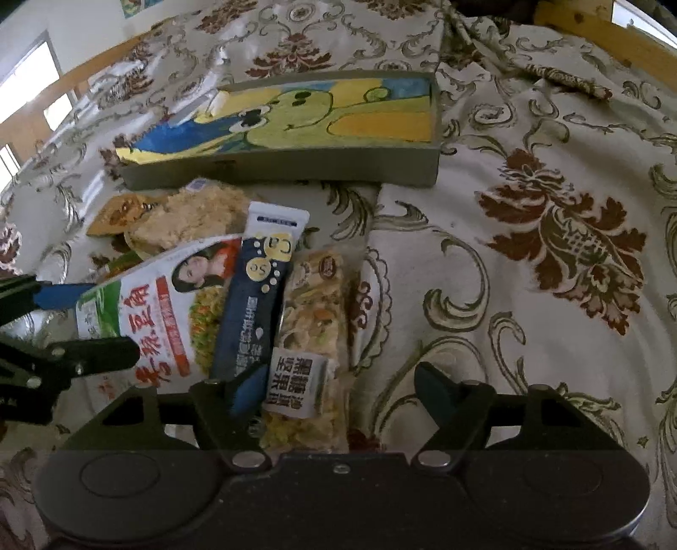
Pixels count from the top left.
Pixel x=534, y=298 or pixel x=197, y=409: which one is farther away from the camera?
pixel x=534, y=298
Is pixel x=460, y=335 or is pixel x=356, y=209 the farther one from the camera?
pixel x=356, y=209
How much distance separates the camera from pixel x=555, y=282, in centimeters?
18.8 centimeters
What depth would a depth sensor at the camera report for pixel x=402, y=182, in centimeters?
24.2 centimeters
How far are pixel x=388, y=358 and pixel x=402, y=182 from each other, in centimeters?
14.5 centimeters
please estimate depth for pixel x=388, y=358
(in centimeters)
17.2 centimeters
